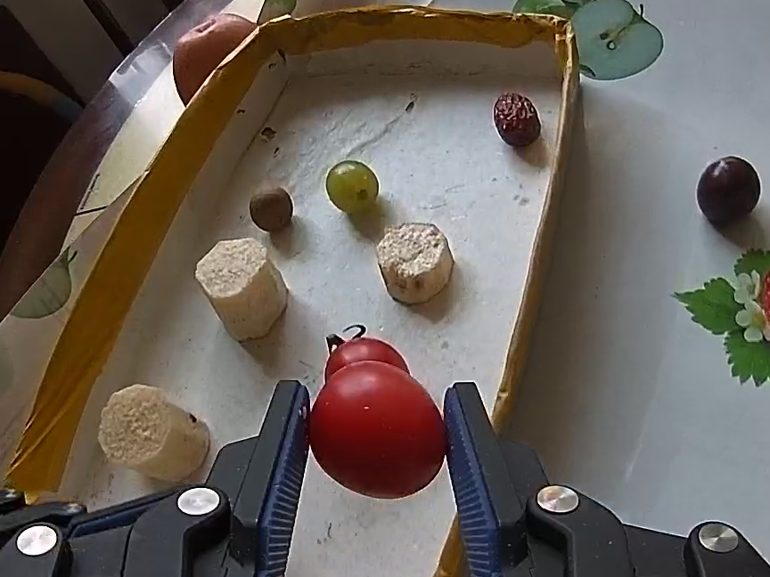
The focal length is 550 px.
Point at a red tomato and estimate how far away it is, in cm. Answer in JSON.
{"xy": [377, 427], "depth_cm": 11.1}
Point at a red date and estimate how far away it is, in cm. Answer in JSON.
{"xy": [517, 118], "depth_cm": 23.5}
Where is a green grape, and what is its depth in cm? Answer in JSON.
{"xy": [353, 186], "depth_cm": 24.7}
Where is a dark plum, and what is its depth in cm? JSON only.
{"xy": [727, 191], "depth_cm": 18.3}
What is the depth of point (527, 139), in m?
0.24
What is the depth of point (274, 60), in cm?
31.7
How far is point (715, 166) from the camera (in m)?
0.19
